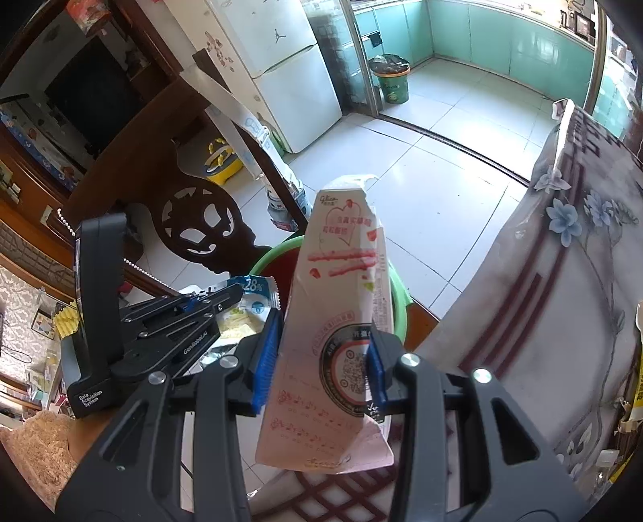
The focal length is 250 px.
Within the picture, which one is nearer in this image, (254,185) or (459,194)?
(459,194)

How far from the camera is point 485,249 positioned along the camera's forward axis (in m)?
0.886

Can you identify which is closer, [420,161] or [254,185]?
[420,161]

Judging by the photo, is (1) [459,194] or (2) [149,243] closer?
(1) [459,194]

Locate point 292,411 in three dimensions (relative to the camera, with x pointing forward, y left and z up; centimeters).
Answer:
(8.6, 1.1, -6.6)

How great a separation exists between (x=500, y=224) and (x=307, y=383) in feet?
3.849

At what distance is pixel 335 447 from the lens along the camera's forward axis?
7.9cm

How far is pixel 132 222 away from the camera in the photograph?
1.973m

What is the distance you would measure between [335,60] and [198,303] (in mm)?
1719

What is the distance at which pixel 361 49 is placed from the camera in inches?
41.70

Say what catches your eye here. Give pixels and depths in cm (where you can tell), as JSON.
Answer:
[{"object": "bin", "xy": [277, 253], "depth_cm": 37.0}, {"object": "flowered cloth", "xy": [562, 280]}]

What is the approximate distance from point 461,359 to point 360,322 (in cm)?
14.3

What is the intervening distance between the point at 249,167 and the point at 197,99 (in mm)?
218

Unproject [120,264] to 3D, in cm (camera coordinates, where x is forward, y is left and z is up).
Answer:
(9.8, 10.4, -0.7)

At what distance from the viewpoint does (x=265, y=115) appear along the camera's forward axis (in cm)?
132.0

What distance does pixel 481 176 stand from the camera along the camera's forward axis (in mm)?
1040

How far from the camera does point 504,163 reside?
1025mm

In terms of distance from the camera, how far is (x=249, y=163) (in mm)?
515
